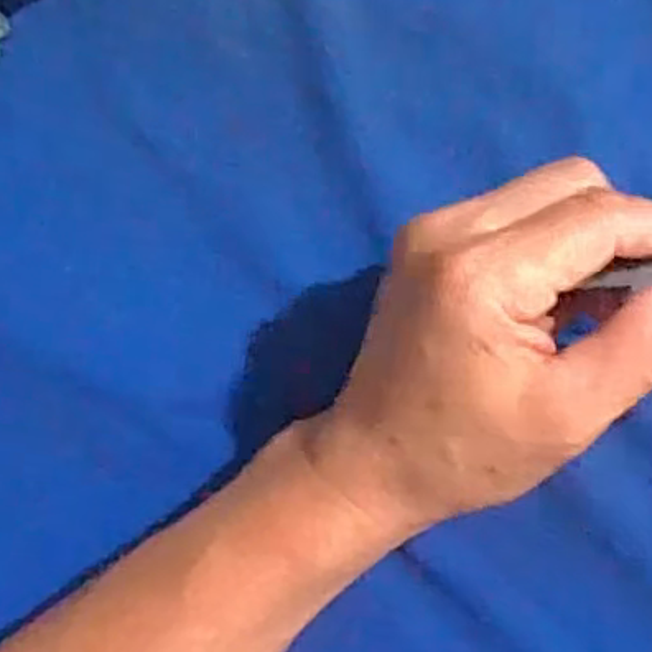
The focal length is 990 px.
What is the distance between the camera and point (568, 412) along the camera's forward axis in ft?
0.900

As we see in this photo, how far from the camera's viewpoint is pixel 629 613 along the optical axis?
33.7cm

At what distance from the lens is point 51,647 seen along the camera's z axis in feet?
1.022

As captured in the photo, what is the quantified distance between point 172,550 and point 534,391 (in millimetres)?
125

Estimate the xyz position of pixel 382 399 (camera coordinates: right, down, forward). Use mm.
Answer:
(18, 22, 297)

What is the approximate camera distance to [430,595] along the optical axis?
13.50 inches

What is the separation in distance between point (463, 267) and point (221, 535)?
112 millimetres

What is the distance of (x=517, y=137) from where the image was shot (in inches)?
14.08

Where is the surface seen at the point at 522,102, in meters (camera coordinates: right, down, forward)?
(0.072, -0.081, 0.357)

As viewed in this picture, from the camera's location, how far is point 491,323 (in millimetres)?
267

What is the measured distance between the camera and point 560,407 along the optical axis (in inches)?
10.78

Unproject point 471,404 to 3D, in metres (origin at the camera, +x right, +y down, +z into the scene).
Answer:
(0.042, 0.022, 0.277)

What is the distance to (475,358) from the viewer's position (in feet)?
0.889

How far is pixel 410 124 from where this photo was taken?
36.2 centimetres
